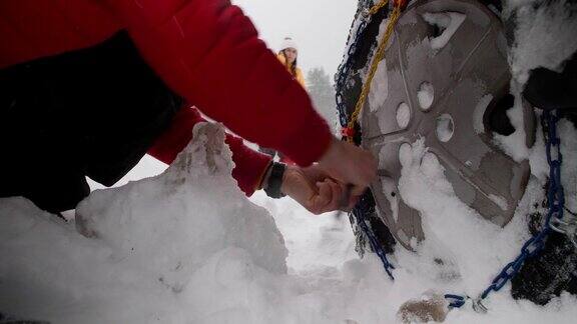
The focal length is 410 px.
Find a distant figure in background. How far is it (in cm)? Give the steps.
Location: (297, 74)
Edges: (280, 160), (292, 38)
Size in the image = √((292 − 280)² + (160 − 38)²) = 123 px
True size ≈ 120.0 cm
Depth = focal length × true size / size in the image = 410 × 120.0 / 123 = 400.0 cm
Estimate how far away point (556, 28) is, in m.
0.65
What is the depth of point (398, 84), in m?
1.01
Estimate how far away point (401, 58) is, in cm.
99.3
